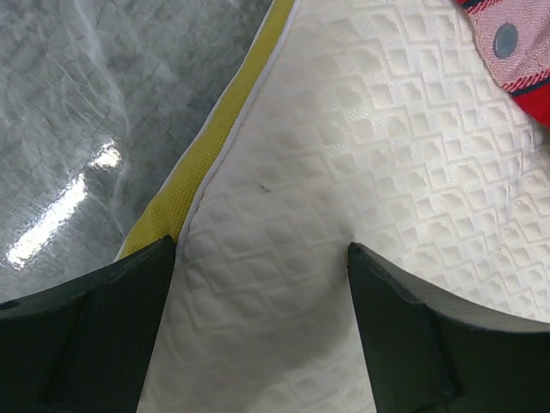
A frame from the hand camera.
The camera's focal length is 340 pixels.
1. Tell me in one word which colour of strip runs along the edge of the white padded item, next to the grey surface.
Yellow
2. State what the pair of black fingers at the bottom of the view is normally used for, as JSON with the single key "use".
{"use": "gripping objects"}
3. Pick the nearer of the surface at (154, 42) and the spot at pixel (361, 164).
the spot at pixel (361, 164)
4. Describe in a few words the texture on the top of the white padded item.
quilted grid of raised diamonds
